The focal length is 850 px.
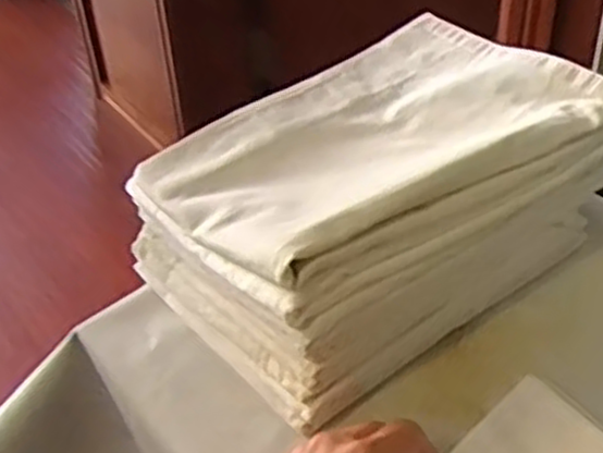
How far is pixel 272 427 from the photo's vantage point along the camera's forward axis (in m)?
0.540

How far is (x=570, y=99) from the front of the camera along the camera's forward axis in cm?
56.6

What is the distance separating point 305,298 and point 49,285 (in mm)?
1103

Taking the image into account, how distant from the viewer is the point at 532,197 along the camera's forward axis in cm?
54.3

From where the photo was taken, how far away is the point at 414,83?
643 mm

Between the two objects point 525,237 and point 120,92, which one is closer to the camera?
point 525,237

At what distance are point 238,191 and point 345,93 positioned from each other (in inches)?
5.39

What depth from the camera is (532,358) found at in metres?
0.571

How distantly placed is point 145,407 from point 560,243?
0.316 m

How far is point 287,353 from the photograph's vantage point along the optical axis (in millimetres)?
526

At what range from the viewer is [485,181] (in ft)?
1.696

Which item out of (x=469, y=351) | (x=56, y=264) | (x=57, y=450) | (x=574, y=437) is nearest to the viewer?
(x=574, y=437)

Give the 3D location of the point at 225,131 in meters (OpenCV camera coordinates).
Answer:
(-0.056, -0.070, 0.620)

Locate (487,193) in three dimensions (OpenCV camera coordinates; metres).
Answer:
(0.112, -0.020, 0.520)

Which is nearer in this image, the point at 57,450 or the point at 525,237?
the point at 525,237

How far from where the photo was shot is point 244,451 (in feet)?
1.766

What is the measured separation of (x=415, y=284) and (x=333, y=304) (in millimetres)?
61

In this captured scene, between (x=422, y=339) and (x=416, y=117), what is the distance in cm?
15.9

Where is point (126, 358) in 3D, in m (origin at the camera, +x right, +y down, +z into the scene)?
(-0.125, 0.095, 0.601)

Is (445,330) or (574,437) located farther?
(445,330)

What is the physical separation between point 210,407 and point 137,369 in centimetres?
6.8

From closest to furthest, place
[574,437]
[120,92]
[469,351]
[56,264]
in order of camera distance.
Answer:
[574,437] < [469,351] < [56,264] < [120,92]

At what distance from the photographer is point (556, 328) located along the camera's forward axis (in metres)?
0.583
